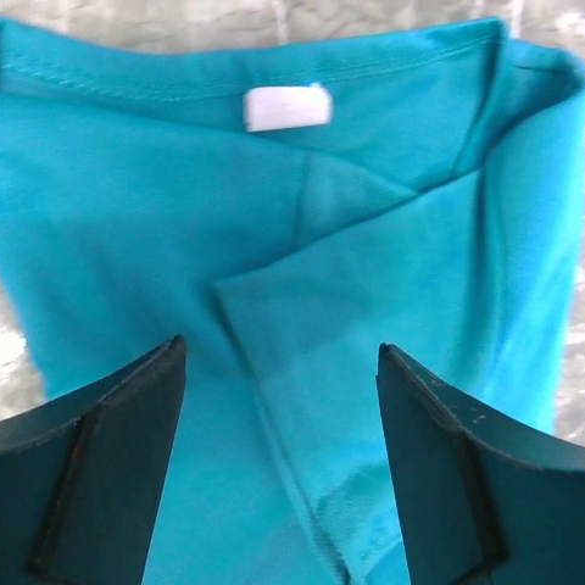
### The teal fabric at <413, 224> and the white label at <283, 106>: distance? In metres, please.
0.066 metres

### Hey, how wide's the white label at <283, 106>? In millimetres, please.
12 millimetres

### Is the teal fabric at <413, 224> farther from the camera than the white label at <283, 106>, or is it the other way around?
The teal fabric

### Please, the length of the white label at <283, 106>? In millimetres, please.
28 millimetres

